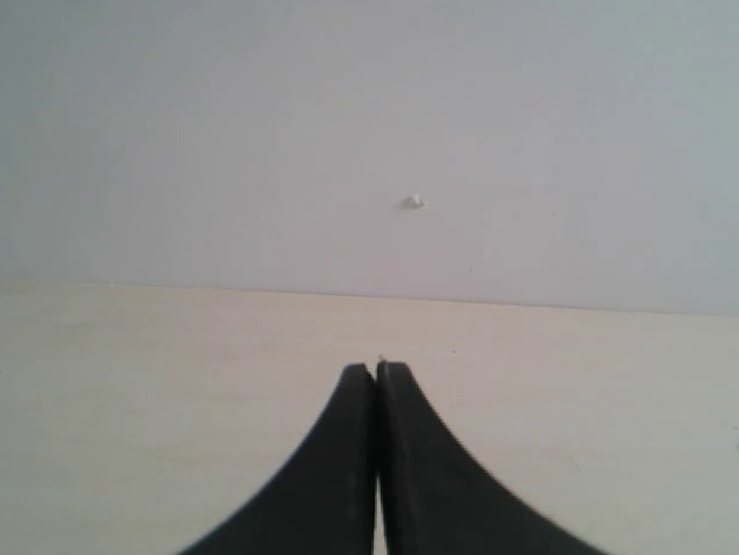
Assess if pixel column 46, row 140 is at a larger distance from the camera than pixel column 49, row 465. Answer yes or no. yes
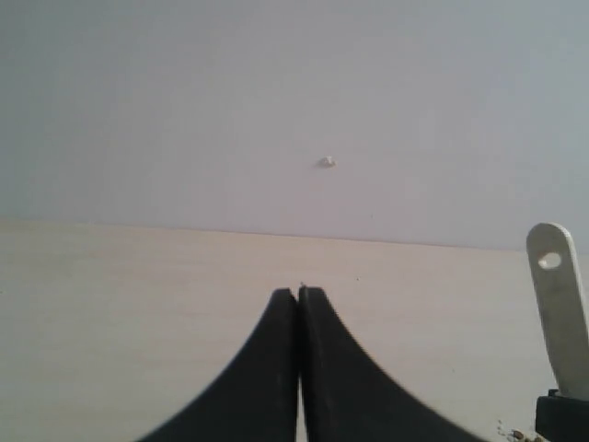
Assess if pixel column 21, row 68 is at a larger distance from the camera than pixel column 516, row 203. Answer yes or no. no
